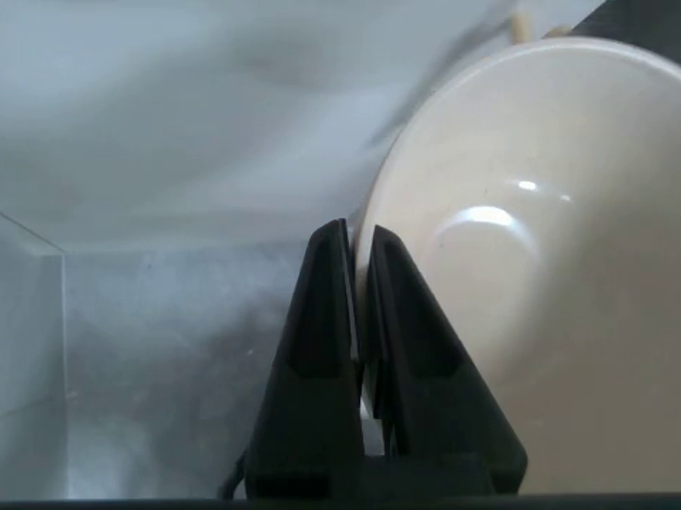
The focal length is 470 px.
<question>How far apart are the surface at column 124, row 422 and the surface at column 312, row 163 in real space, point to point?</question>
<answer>My estimate is 594 millimetres.</answer>
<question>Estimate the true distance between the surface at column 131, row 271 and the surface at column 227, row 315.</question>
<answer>The distance is about 183 millimetres.</answer>
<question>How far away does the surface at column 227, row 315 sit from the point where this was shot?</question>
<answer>Somewhere near 825 millimetres.</answer>
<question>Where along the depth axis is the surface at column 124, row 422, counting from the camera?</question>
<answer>746 millimetres or so.</answer>
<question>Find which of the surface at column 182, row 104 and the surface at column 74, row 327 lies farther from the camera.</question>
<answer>The surface at column 74, row 327 is the more distant one.</answer>
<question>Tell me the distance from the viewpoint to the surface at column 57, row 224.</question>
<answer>508 millimetres or so.</answer>
